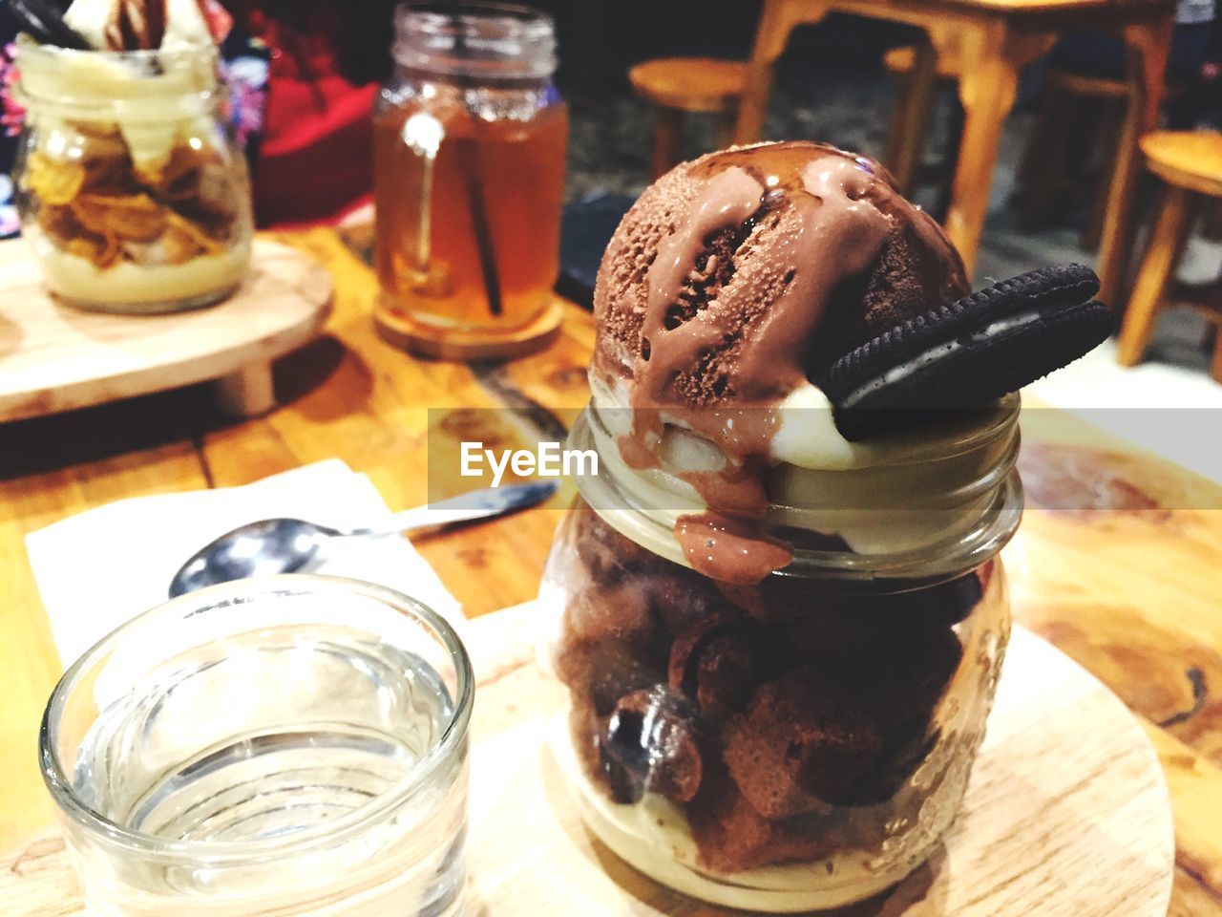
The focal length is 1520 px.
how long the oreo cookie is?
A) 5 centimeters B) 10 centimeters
A
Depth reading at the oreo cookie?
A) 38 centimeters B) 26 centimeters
B
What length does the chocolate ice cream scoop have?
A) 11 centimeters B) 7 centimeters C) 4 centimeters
B
